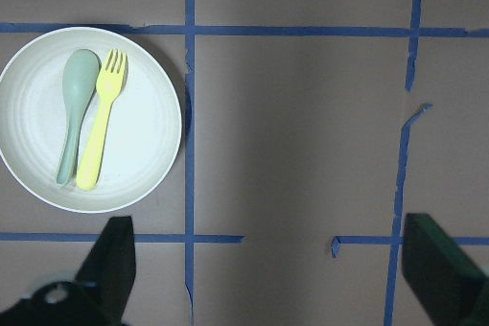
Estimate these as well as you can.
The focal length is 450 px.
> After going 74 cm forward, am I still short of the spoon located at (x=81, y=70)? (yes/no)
no
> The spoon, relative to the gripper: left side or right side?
Left, I think.
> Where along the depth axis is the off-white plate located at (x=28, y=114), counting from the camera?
Approximately 48.5 cm.
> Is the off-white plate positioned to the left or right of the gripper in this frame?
Left, no doubt.
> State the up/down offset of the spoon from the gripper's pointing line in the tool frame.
You need 2.3 cm up.
